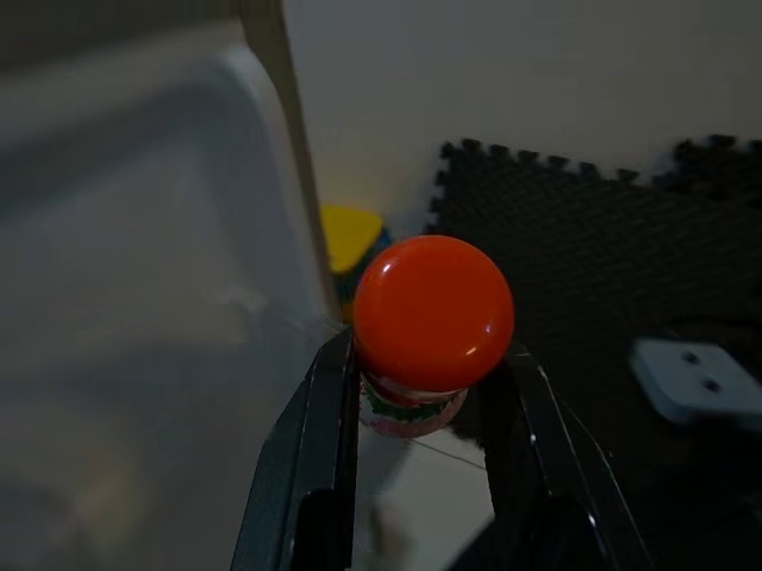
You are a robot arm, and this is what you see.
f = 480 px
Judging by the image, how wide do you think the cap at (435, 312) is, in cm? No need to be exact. 3
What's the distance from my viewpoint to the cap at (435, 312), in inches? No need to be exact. 3
